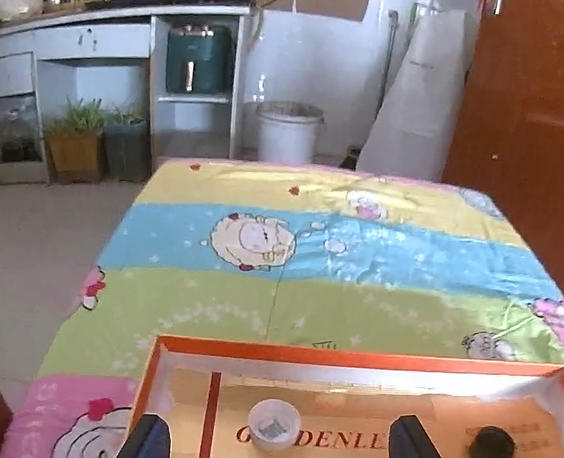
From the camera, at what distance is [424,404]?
0.836 ft

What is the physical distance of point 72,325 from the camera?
29.4cm

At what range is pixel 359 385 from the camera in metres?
0.262

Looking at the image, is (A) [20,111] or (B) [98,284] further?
(A) [20,111]

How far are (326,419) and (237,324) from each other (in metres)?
0.106

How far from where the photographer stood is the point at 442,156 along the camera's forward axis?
1.354 meters

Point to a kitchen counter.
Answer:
[113, 30]

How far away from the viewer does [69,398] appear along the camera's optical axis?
233 mm

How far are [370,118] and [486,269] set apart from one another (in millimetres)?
1753

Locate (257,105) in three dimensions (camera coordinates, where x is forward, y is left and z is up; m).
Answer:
(1.826, 0.108, 0.556)

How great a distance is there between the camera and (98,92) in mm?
1734

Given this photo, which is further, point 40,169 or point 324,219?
point 40,169

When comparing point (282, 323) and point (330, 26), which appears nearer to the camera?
point (282, 323)

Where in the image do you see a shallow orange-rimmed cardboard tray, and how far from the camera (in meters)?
(358, 358), 0.254 meters

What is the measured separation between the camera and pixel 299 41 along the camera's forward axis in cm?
187.1

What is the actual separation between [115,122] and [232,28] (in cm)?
60.2

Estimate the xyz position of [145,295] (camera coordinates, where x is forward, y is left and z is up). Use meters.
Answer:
(0.333, 0.113, -0.052)

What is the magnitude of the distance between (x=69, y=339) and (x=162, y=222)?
18.6 cm

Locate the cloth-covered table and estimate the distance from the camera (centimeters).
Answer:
(324, 255), 40.3 centimeters

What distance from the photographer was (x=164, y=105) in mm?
1660

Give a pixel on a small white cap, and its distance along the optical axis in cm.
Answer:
[271, 425], 22.2 cm

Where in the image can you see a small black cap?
(491,447)
